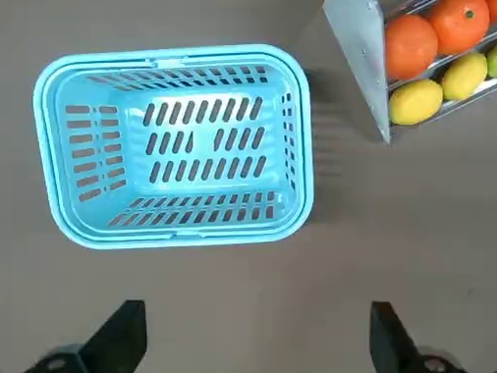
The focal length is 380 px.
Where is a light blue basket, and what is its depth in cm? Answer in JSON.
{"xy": [173, 146], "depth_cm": 62.5}
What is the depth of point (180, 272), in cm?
66.2
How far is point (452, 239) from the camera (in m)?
0.65
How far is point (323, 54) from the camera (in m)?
0.60
